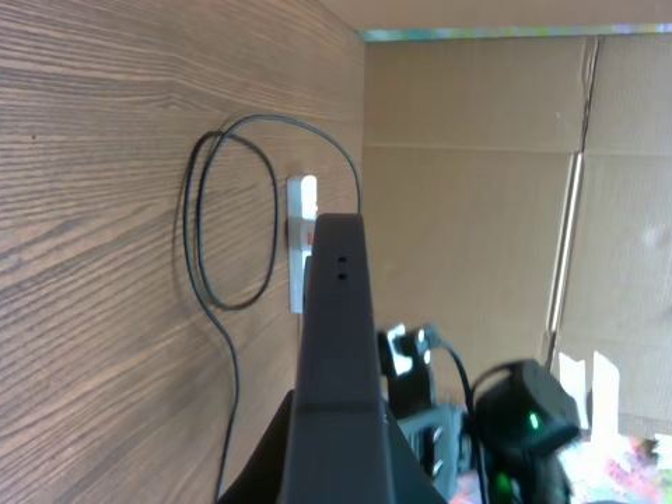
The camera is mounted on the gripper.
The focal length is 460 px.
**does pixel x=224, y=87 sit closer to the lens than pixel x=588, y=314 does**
Yes

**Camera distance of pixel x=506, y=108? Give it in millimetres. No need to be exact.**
895

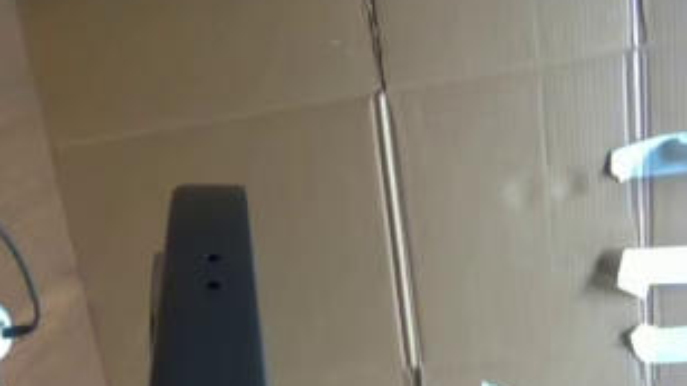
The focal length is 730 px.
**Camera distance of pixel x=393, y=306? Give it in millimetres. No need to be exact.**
992

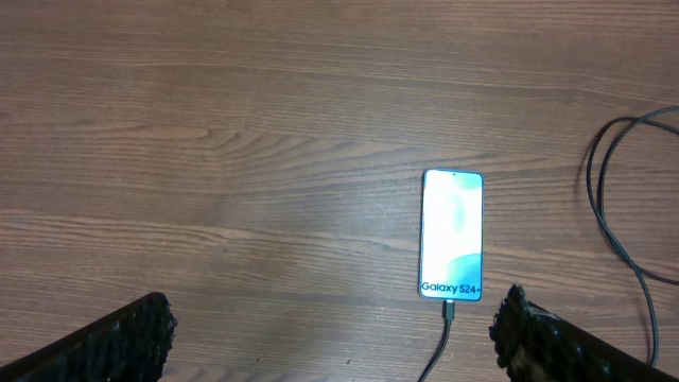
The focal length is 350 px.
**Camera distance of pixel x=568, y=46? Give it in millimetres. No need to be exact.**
482

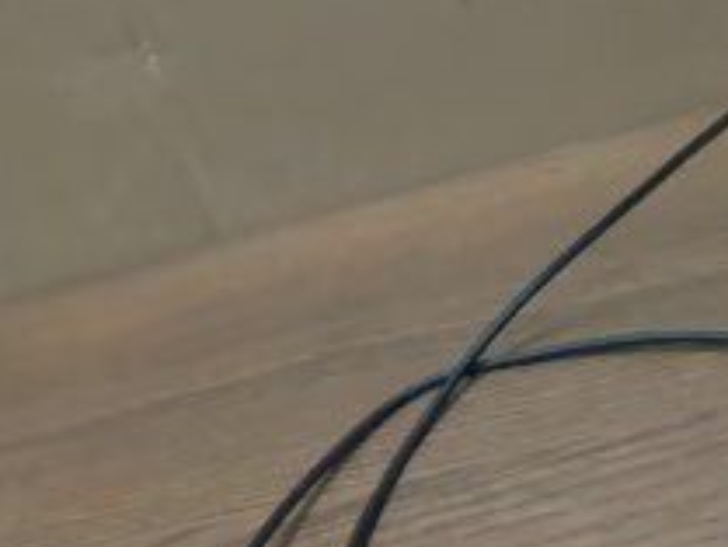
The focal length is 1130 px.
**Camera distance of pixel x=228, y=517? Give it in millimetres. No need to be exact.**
433

